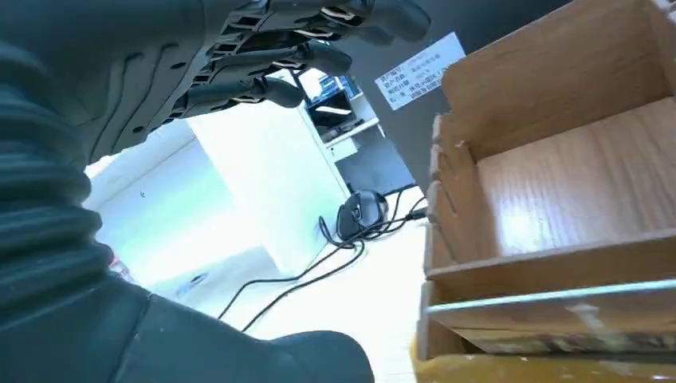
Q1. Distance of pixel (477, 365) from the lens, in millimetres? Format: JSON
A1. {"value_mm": 88}

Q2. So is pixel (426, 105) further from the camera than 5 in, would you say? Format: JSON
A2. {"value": true}

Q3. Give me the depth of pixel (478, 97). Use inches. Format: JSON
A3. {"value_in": 7.1}

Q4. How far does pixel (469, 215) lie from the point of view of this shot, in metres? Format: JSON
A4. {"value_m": 0.160}

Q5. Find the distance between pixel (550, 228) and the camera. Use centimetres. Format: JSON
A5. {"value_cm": 14.1}

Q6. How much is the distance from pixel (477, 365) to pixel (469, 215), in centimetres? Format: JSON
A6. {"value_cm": 8.4}

